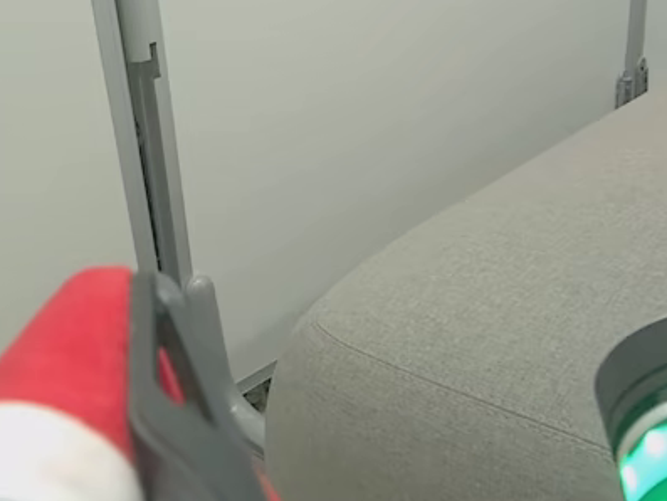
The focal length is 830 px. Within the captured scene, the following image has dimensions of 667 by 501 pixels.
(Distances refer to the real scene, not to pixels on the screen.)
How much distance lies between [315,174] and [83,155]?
34.5 centimetres

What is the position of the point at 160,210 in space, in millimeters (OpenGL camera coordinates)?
(-176, 41, -836)

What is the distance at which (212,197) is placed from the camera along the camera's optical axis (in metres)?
0.887

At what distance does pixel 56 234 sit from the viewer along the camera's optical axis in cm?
73.0

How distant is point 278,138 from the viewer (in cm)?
94.5

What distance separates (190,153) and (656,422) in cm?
70.8

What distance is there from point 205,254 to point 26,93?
296 mm

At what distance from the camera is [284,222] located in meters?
0.994

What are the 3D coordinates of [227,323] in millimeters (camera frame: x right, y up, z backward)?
(-121, -85, -957)

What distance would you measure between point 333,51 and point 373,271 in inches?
15.62

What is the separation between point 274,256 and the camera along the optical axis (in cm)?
99.5

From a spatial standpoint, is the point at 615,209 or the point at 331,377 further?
the point at 615,209

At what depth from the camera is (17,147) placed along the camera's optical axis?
0.676 meters

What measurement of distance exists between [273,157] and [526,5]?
1.817 feet

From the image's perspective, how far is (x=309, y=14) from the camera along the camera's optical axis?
93.4 cm

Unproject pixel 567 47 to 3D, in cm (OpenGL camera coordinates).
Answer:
(36.7, 32.7, -143.3)

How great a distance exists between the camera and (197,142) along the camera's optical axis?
2.786 ft

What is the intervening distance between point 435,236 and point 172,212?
0.285 meters

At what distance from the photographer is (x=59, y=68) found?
0.692 metres
